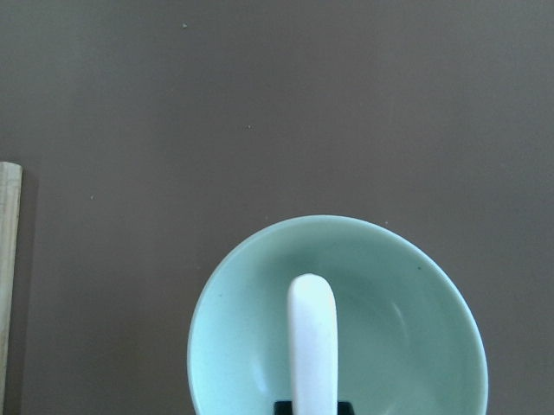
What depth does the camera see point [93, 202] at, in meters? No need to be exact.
0.29 m.
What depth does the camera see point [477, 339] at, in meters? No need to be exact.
0.18 m.
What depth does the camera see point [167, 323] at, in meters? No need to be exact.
0.26 m.
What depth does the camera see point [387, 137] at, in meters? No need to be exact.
0.24 m.
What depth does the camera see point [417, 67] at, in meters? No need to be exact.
0.24 m.
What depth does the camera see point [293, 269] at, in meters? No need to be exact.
0.22 m.
